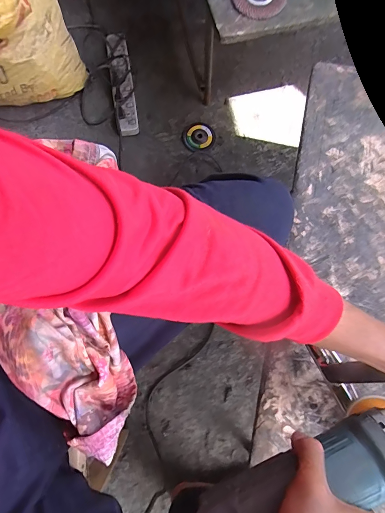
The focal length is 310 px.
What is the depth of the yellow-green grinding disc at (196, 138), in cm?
92.1
